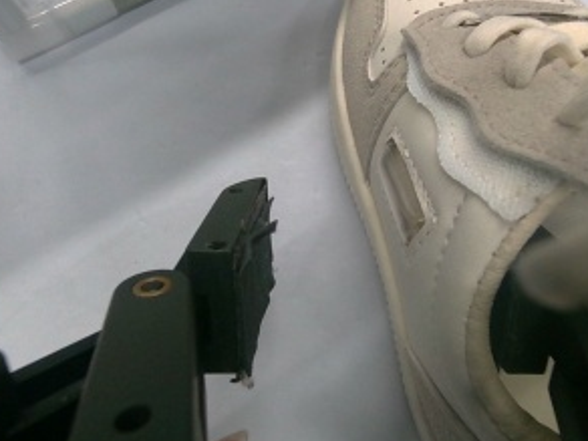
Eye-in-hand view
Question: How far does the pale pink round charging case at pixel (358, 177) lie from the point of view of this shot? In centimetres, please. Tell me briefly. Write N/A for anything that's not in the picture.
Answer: N/A

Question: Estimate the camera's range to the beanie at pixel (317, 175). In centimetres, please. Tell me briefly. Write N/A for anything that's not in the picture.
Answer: N/A

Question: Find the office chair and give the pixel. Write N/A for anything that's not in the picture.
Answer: N/A

